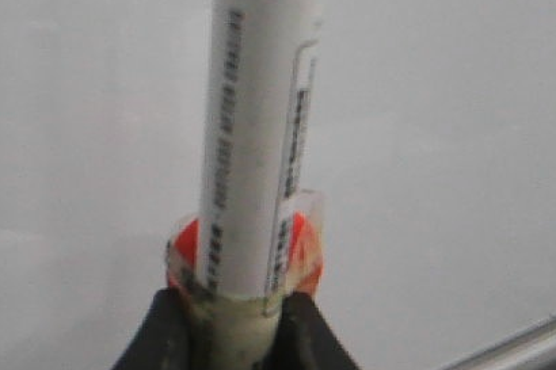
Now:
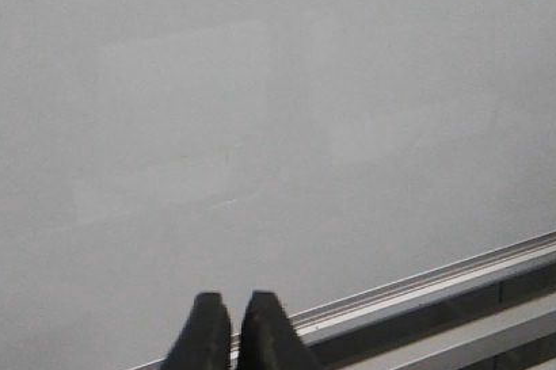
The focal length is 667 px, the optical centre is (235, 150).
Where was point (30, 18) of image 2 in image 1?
out of view
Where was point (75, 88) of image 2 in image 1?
out of view
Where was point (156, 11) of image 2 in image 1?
out of view
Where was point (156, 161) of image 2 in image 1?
out of view
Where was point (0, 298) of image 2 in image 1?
out of view
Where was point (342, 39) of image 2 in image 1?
out of view
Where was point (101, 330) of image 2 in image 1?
out of view
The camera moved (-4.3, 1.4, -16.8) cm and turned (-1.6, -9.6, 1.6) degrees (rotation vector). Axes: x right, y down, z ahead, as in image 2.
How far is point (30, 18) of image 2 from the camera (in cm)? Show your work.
Same point in image 1: out of view, so can't triangulate
Depth ≈ 24.4 cm
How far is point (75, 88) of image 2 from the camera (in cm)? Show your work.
Same point in image 1: out of view, so can't triangulate
Depth ≈ 25.9 cm
